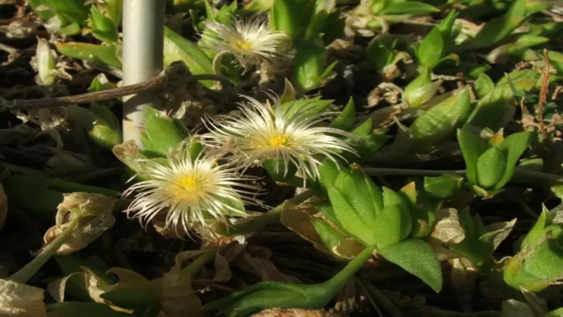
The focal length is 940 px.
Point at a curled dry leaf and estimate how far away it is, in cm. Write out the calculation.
Pixel: (86, 285)
Edges: (50, 282), (143, 278)
Apparent size = √((143 - 50)² + (282 - 278)²) = 93 px
Actual size ≈ 2.1 cm
Distance from the camera = focal length · actual size / apparent size = 940 · 2.1 / 93 = 21.2 cm
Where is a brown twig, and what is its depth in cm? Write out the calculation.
Pixel: (543, 93)
Edges: (542, 138), (546, 49)
Apparent size = √((546 - 542)² + (138 - 49)²) = 89 px
Actual size ≈ 2.4 cm
Distance from the camera = focal length · actual size / apparent size = 940 · 2.4 / 89 = 25.3 cm
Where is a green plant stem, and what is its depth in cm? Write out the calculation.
Pixel: (263, 217)
Edges: (219, 234), (314, 193)
Apparent size = √((314 - 219)² + (234 - 193)²) = 103 px
Actual size ≈ 2.5 cm
Distance from the camera = focal length · actual size / apparent size = 940 · 2.5 / 103 = 22.8 cm
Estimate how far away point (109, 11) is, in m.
0.29
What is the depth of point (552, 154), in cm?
26.6
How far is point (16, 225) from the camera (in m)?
0.23
